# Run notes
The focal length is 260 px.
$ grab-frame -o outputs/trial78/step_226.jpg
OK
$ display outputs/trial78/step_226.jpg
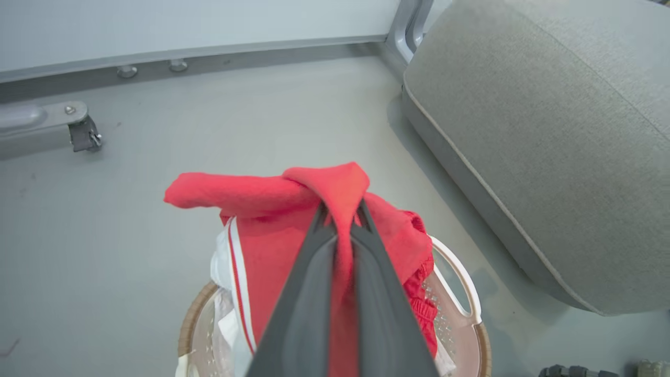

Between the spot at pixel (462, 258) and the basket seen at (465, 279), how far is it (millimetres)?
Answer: 233 millimeters
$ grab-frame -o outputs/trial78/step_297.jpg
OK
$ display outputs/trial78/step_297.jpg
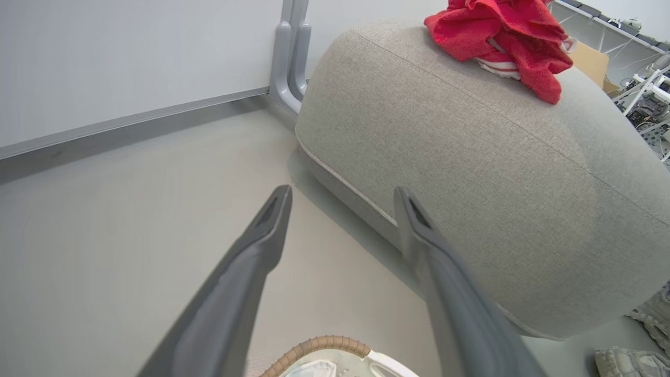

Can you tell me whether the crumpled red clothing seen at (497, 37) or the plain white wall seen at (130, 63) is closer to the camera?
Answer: The crumpled red clothing is closer to the camera.
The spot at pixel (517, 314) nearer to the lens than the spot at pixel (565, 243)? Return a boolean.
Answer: False
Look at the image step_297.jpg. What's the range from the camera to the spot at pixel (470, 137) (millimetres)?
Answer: Maybe 306 millimeters.
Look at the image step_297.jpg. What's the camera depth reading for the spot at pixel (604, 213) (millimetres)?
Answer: Around 264 millimeters.
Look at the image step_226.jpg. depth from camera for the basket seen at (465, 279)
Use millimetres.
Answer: Its depth is about 290 millimeters.
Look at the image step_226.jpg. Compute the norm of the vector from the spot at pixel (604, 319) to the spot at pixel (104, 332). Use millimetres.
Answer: Roughly 893 millimeters.
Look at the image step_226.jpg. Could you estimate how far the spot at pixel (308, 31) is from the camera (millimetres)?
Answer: Roughly 603 millimeters from the viewpoint.
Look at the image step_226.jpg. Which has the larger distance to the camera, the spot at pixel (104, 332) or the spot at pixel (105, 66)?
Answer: It would be the spot at pixel (105, 66).
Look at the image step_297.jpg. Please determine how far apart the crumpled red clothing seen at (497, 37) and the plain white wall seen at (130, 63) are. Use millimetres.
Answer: My estimate is 535 millimeters.
